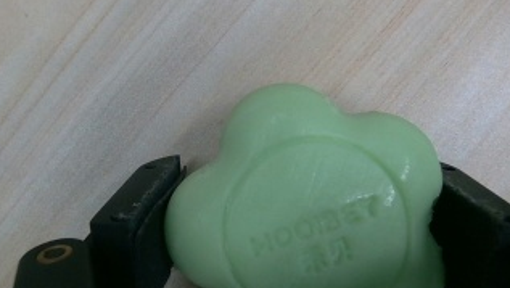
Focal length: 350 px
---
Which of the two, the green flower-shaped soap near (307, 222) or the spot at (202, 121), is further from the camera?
the spot at (202, 121)

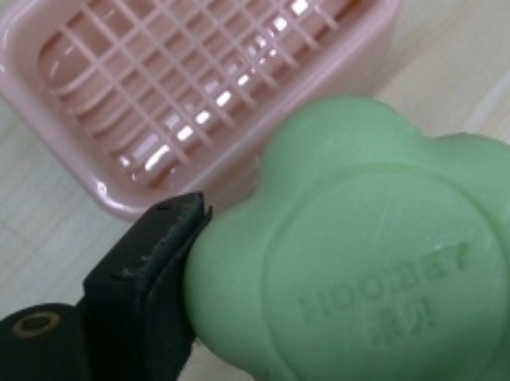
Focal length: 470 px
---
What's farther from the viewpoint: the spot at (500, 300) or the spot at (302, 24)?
the spot at (302, 24)

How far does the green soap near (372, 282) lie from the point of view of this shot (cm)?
7.0 centimetres

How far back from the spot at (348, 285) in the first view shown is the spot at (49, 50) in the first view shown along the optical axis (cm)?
4.2 centimetres

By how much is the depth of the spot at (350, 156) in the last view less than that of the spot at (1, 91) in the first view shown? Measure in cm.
3.9 centimetres

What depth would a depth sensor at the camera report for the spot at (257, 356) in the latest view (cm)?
7.5 centimetres

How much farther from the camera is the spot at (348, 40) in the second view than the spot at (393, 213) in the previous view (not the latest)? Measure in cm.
7.4 centimetres

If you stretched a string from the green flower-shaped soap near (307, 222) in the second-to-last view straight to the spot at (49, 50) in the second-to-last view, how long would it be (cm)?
9.6 centimetres

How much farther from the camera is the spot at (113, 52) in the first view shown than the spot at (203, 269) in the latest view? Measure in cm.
3.3 centimetres

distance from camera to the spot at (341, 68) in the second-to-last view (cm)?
10.9 centimetres

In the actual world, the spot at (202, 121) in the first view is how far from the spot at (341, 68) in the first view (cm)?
4.6 centimetres

